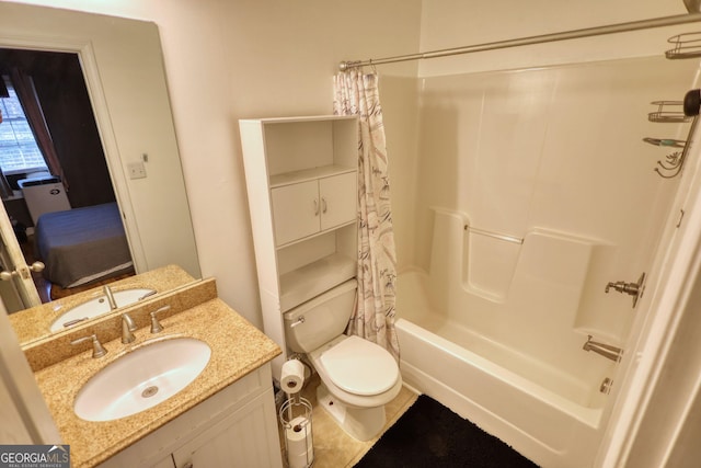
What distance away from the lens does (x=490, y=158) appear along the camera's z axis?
6.86ft

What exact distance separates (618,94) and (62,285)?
255cm

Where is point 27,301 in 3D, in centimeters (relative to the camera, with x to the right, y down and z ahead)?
(-111, 23, 111)

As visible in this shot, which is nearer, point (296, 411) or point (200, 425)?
point (200, 425)

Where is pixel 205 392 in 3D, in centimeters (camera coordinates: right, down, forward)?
(-46, 50, 102)

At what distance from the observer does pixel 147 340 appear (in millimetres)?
1244

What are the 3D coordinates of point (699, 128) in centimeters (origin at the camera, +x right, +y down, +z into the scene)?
(87, -26, 80)

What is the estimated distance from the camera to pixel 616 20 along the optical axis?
1.53 metres

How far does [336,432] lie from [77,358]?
1274mm

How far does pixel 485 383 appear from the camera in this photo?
5.43ft

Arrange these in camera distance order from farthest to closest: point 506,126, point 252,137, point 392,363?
point 506,126
point 392,363
point 252,137

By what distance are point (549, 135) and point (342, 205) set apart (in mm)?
1248

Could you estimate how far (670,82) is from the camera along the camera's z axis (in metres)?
1.44

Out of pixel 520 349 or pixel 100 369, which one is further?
pixel 520 349

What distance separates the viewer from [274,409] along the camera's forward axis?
1286 millimetres

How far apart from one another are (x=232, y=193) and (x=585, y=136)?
1843mm

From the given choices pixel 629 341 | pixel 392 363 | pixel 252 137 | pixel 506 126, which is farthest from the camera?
pixel 506 126

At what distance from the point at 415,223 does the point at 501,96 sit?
107cm

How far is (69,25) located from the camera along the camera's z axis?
3.38 feet

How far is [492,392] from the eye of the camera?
1.65 m

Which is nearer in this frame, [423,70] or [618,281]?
[618,281]

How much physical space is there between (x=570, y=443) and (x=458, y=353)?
58 cm

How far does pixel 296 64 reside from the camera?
155 centimetres
